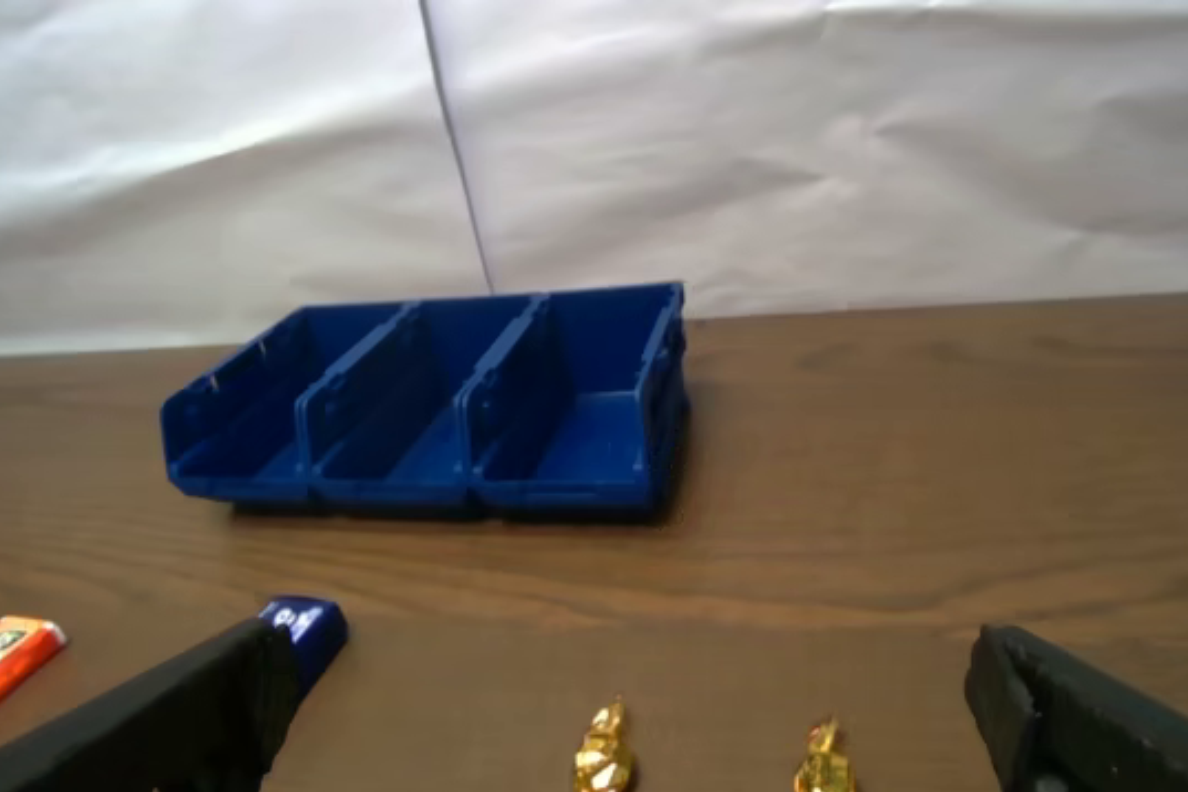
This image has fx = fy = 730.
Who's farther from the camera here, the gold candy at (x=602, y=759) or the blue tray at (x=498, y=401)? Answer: the blue tray
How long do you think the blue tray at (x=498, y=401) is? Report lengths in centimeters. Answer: 31 centimeters
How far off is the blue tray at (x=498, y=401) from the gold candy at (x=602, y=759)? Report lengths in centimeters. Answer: 21 centimeters
